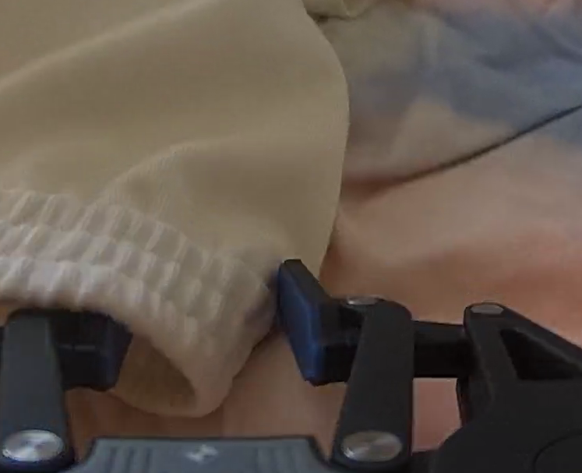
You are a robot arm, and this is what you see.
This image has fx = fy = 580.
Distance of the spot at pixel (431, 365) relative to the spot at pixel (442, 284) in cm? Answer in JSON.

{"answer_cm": 7.9}

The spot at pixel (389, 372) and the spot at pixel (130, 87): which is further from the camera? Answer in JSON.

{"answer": "spot at pixel (130, 87)"}

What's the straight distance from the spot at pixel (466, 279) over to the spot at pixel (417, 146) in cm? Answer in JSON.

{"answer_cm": 6.2}

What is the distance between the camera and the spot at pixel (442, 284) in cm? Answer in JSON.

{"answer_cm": 17.3}

